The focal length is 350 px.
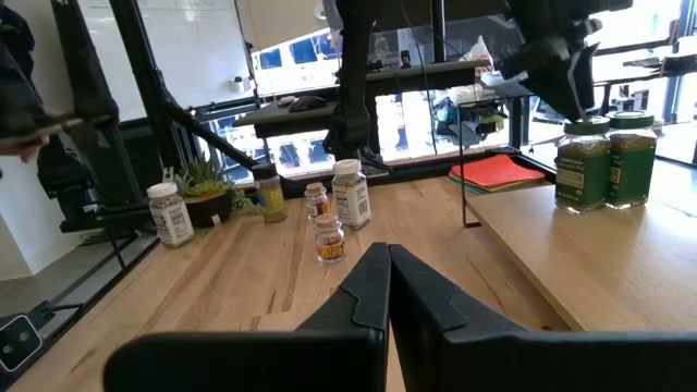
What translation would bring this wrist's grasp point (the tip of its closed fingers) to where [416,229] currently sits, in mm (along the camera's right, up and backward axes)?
(83, -26, -436)

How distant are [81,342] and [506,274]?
1.615 ft

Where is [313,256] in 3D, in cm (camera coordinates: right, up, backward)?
(-6.2, -8.2, -51.3)

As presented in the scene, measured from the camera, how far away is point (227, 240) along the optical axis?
2.009ft

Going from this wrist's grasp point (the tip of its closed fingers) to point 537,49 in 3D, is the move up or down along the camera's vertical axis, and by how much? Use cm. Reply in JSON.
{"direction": "up", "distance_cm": 16.6}

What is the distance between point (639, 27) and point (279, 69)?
113.79 inches

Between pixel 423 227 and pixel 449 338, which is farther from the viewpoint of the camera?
pixel 423 227

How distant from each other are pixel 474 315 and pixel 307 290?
38.9cm

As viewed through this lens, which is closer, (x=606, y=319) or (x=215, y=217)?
(x=606, y=319)

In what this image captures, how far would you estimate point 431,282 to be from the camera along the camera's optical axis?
0.078 meters

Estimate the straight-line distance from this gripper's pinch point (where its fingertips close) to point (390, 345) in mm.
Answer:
247

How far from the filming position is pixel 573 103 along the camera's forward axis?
0.382 m

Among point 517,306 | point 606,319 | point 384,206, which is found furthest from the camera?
point 384,206

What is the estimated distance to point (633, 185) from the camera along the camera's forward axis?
0.410 m

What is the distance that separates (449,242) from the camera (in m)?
0.494

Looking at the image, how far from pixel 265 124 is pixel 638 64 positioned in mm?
2778

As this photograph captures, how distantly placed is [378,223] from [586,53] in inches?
14.15

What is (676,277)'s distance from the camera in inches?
11.61

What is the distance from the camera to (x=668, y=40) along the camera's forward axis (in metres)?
2.474

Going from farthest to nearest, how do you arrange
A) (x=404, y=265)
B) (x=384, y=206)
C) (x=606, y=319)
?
(x=384, y=206)
(x=606, y=319)
(x=404, y=265)

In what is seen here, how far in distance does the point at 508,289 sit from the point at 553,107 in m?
0.209

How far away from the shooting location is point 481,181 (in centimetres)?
64.9

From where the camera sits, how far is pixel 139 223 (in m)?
0.795

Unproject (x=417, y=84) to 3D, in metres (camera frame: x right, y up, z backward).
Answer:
(0.133, 0.249, -0.762)

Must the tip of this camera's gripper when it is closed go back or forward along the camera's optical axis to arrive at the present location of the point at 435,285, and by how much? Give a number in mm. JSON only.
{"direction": "back", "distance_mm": 33}

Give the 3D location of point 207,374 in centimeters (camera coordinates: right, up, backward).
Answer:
(-1.5, -1.8, -3.6)

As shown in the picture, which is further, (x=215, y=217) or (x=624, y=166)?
(x=215, y=217)
